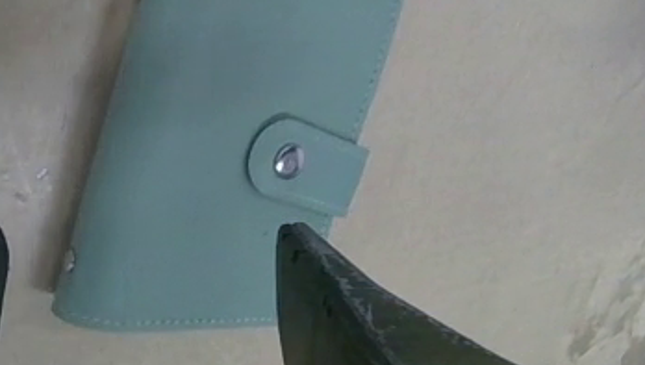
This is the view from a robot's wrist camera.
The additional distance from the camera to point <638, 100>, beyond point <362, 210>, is 6.3 centimeters.
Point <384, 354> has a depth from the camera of 8.8 centimeters.
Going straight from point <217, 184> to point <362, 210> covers 5.7 centimeters.
